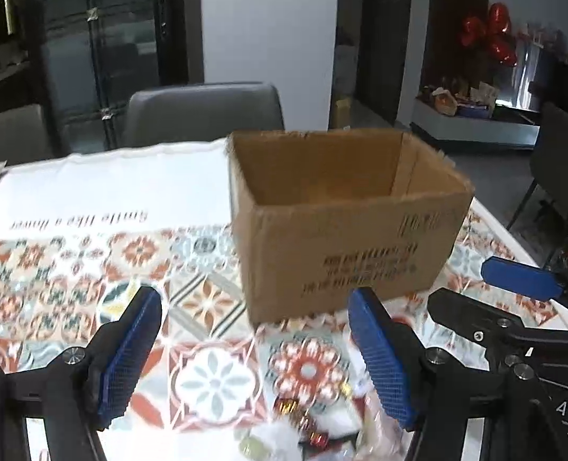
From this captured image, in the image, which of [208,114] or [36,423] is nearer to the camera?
[36,423]

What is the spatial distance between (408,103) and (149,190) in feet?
8.677

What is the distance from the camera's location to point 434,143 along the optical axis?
7.761 feet

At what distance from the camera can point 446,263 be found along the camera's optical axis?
428 millimetres

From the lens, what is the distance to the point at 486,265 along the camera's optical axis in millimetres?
186

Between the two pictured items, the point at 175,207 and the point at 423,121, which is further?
the point at 423,121

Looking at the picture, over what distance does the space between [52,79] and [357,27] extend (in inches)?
125.80

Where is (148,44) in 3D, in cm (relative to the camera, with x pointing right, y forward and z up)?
(-60.3, 120.9, 84.5)

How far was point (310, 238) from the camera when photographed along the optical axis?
0.878ft

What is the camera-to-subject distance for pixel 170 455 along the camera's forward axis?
22.1 cm

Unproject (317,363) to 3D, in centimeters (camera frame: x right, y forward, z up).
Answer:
(3.5, 31.0, -13.5)

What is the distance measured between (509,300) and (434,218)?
0.222m

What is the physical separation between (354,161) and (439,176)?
0.368 feet

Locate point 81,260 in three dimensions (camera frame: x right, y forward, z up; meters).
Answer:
(-0.280, 0.390, -0.047)

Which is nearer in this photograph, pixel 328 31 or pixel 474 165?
pixel 328 31

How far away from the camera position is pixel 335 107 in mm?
1556

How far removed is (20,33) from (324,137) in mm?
3920

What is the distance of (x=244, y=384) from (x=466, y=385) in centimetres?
25.4

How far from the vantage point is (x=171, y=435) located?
0.778 ft

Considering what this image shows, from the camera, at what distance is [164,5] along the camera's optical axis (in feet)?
3.593

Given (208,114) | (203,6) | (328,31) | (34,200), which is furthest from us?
(328,31)

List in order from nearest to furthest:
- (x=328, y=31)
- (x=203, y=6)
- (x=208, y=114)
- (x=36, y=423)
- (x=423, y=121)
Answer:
(x=36, y=423) < (x=208, y=114) < (x=203, y=6) < (x=328, y=31) < (x=423, y=121)

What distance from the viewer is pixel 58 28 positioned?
101.4 cm
